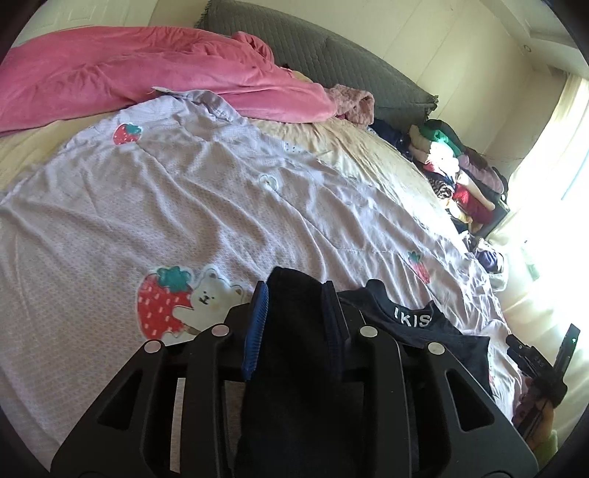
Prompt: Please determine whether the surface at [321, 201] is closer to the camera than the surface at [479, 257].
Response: yep

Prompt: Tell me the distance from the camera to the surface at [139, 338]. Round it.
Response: Maybe 13 cm.

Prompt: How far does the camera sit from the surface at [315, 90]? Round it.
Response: 82 cm.

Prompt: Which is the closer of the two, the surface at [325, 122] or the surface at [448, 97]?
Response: The surface at [325, 122] is closer.

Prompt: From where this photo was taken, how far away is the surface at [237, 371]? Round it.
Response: I'd say 6 cm.

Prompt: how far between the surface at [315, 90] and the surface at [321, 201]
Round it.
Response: The distance is about 73 cm.

